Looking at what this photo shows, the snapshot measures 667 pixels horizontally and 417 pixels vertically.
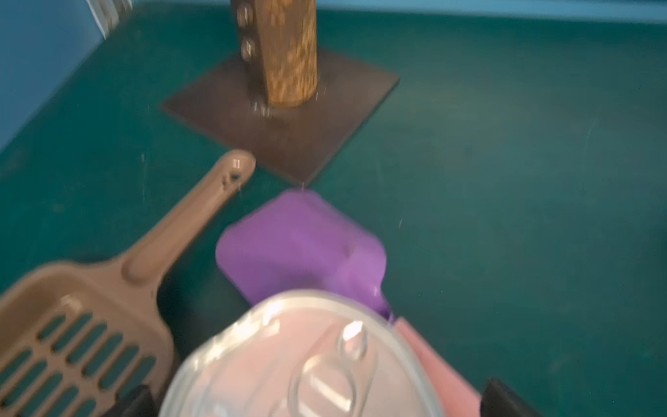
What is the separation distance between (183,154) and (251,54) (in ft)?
0.257

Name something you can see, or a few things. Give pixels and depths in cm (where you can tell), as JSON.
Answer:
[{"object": "purple paddle", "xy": [298, 250], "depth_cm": 15.9}, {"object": "pull-tab lid", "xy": [304, 392], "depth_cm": 8.9}, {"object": "brown slotted plastic scoop", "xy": [20, 367], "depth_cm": 14.0}, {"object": "thin pink stick", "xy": [435, 367]}]

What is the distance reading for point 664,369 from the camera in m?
0.158

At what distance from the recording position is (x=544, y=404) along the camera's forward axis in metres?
0.147

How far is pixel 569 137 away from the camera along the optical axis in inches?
9.61

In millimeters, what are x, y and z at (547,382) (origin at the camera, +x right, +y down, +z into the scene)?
(94, 71, 152)

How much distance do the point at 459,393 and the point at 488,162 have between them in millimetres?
150

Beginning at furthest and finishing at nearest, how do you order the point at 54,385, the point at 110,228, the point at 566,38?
the point at 566,38
the point at 110,228
the point at 54,385

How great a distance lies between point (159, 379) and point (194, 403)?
0.064 meters

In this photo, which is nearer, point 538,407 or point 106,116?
point 538,407

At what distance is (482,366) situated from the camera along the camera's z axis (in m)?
0.153

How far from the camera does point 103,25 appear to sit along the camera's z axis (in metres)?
0.373

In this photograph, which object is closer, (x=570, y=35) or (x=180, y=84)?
(x=180, y=84)

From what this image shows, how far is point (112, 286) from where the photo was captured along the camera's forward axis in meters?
0.144

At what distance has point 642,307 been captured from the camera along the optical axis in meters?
0.174

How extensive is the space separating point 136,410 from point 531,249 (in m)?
0.195

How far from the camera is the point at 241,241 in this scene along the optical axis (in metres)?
0.170

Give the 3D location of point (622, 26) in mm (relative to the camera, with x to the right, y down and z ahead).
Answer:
(284, -169, 333)
